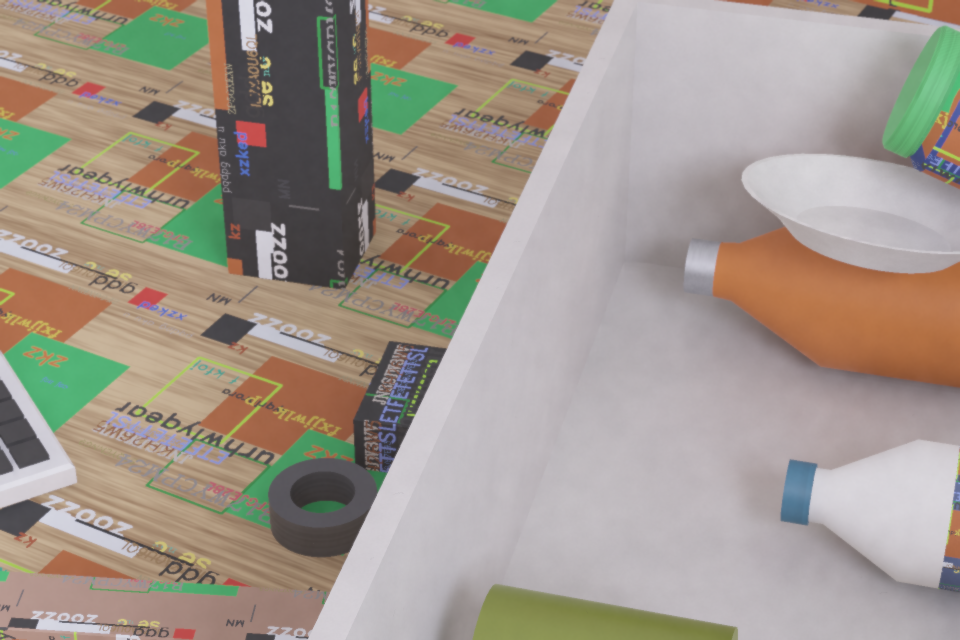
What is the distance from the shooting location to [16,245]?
122.4cm

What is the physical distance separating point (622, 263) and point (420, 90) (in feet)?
0.83

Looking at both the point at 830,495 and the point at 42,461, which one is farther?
the point at 42,461

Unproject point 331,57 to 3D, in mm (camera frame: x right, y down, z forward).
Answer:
(-80, -141, 1099)

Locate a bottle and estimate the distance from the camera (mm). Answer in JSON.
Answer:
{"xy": [888, 509], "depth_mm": 940}

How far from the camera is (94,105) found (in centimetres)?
136.6

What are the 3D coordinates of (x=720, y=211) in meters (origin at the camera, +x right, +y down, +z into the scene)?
(0.137, -0.062, 1.170)

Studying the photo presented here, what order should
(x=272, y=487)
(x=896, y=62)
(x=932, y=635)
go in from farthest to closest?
(x=896, y=62) → (x=272, y=487) → (x=932, y=635)

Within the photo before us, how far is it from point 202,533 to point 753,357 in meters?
0.32

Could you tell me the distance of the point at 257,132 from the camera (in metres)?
1.14

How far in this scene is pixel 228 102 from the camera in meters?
1.13

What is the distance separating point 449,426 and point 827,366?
1.133ft

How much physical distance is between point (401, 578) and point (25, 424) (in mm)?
350

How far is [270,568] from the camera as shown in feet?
3.24

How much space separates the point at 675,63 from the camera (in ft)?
3.69

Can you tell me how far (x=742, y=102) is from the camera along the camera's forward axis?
3.701 feet

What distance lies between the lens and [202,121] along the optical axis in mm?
1348

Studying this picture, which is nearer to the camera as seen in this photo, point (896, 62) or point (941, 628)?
point (941, 628)
